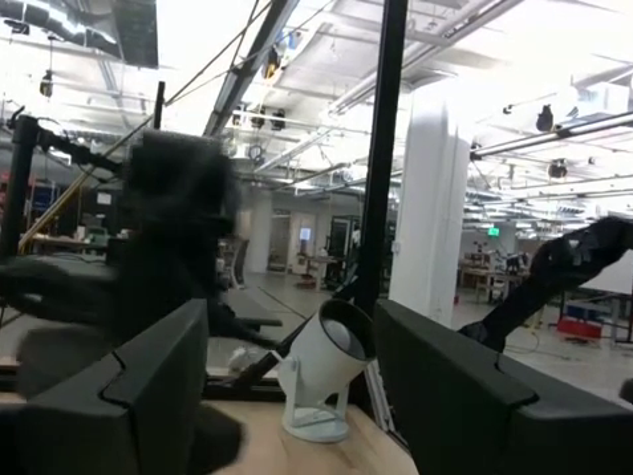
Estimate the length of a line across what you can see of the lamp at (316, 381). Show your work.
True size ≈ 22.0 cm
Endpoints: (297, 437), (346, 301)
Size in pixels = √((346 - 297)² + (437 - 301)²) = 145 px
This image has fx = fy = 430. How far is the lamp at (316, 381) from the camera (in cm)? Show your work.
Distance = focal length × true size / size in pixels = 430 × 22.0 / 145 = 65.2 cm
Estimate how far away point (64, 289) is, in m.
0.238
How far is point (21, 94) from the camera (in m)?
4.669
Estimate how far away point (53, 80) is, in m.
4.612
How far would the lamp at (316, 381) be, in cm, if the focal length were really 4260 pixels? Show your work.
Distance = focal length × true size / size in pixels = 4260 × 22.0 / 145 = 646.3 cm
